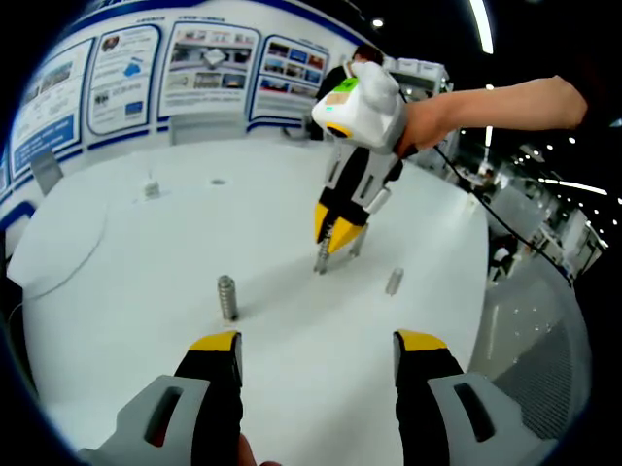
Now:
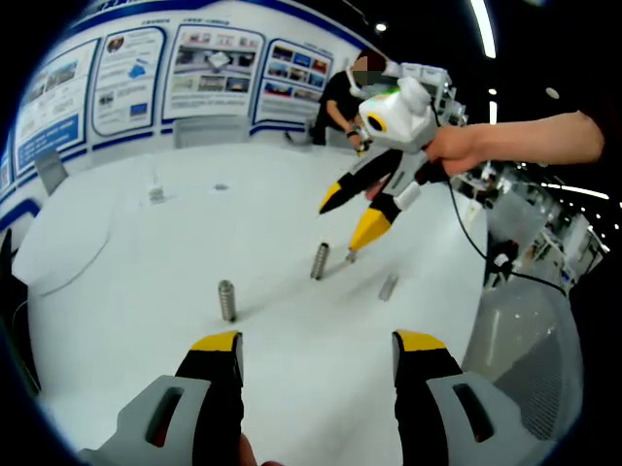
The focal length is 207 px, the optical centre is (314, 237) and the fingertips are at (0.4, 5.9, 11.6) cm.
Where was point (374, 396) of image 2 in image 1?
[375, 394]
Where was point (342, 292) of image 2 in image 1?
[344, 287]
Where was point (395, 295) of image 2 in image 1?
[400, 289]
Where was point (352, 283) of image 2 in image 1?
[354, 278]
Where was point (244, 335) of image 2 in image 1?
[243, 335]
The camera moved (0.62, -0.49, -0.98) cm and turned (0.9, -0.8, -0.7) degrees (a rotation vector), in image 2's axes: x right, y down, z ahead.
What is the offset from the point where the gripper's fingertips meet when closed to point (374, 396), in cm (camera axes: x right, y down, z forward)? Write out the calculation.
Match in image 1: (375, 394)
Lens distortion: too large to triangulate
Depth ≈ 15.5 cm
Right of the camera ≈ 6.0 cm
Down from the camera ≈ 15.9 cm
Offset = (right, down, depth) − fingertips = (6.0, 15.9, 15.5) − (0.4, 5.9, 11.6) = (5.6, 10.0, 3.9) cm
Between the fingers? no
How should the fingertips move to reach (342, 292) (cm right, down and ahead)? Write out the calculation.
Match in image 1: (344, 287)
Lens distortion: small
Without the rotation = (344, 287) rotated by (-0.9, 0.8, 0.7) degrees = (346, 291)
Disparity in x = 346 − 342 = 4 px, too small to triangulate
Depth ≈ 27.2 cm
Right of the camera ≈ 3.8 cm
Down from the camera ≈ 7.5 cm
Offset = (right, down, depth) − fingertips = (3.8, 7.5, 27.2) − (0.4, 5.9, 11.6) = (3.4, 1.6, 15.6) cm
Between the fingers? no
